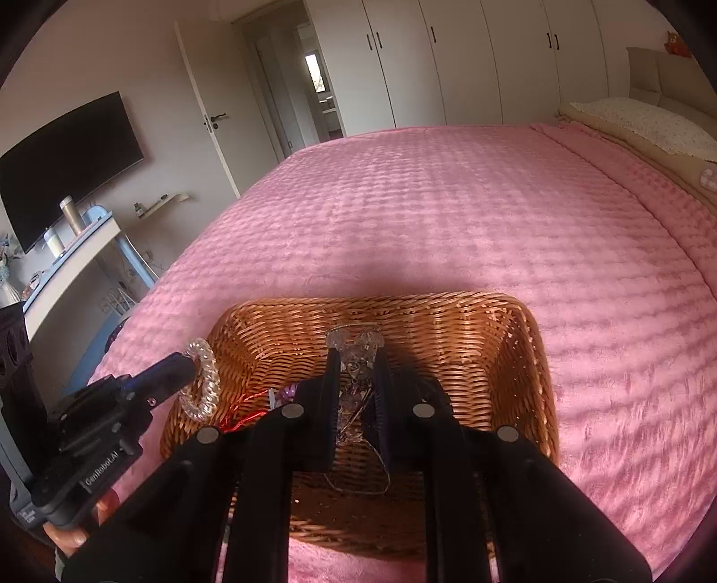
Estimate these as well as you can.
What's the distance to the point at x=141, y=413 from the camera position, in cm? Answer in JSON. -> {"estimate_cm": 10.2}
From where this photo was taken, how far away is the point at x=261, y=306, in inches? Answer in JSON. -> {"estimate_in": 10.4}
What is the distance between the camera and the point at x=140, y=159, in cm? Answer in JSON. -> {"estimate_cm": 114.8}
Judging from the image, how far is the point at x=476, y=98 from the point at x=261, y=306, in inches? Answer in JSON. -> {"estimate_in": 75.6}
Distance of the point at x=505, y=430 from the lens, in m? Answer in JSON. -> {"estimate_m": 0.068}
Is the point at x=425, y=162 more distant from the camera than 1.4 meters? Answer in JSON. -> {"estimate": false}
